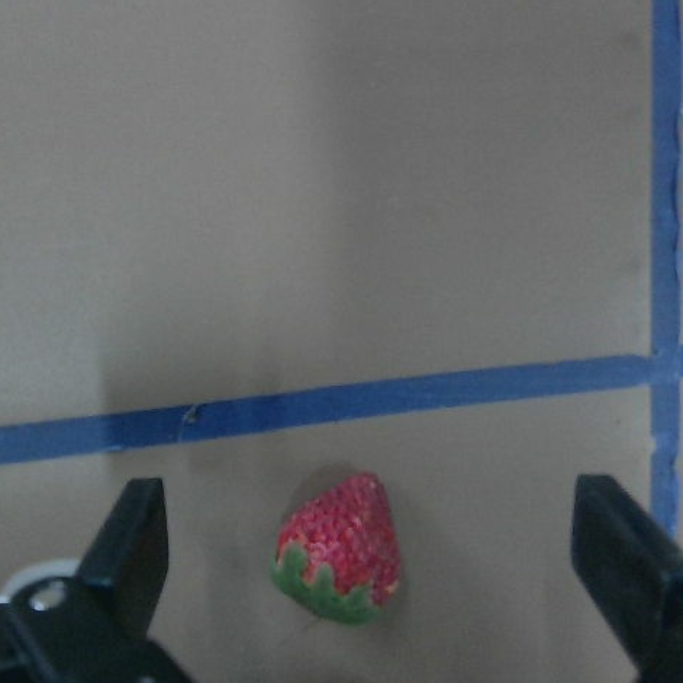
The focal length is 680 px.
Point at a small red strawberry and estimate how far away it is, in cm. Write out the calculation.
Position in the image: (338, 545)
Opposite edges: (296, 601), (389, 507)
Span in pixels = sqrt((389 - 296)**2 + (601 - 507)**2) = 132 px
True span ~ 3.3 cm
Distance from the camera = focal length * true span / span in pixels = 680 * 3.3 / 132 = 17.0 cm
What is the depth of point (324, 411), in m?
0.183
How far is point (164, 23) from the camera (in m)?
0.163
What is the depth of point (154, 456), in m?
0.176
